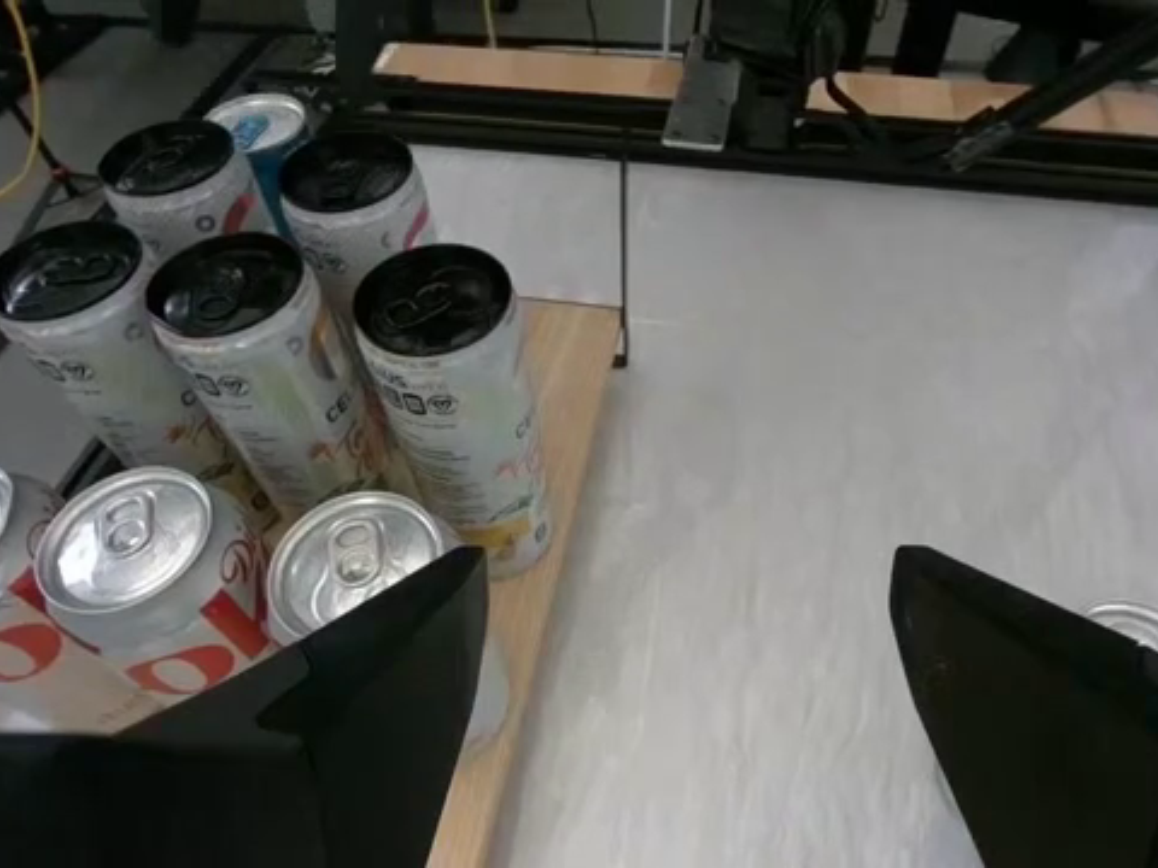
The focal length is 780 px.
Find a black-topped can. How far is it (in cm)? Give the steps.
Location: (174, 169)
Edge pixels: (110, 203), (250, 168)
Span in the image = sqrt((250 - 110)^2 + (203 - 168)^2) = 144 px
True span ≈ 5.5 cm
Distance = focal length * true span / span in the image = 780 * 5.5 / 144 = 29.8 cm
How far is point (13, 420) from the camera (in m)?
1.637
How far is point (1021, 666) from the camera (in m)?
0.076
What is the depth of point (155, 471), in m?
0.262
